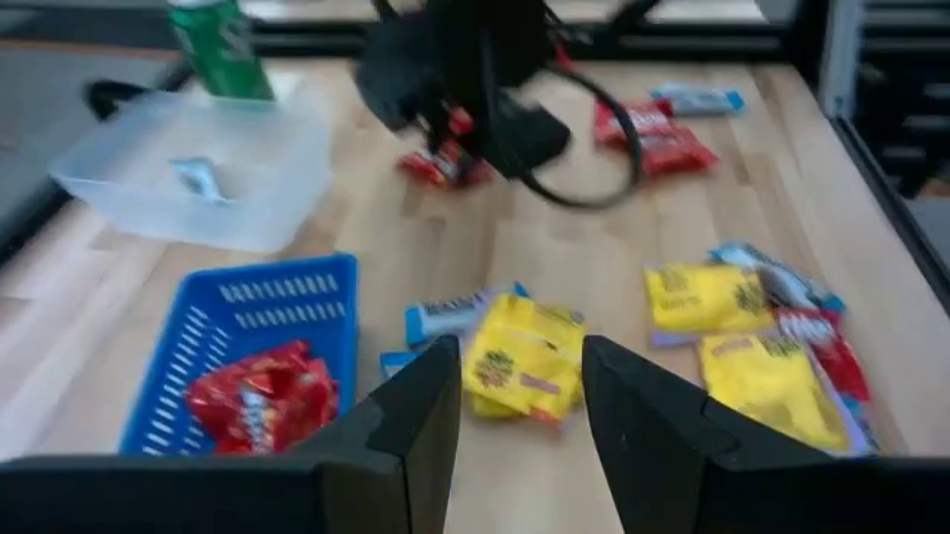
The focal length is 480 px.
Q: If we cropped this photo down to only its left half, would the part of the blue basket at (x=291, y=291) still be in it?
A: Yes
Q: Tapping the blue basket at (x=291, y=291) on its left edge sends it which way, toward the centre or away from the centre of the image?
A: Toward the centre
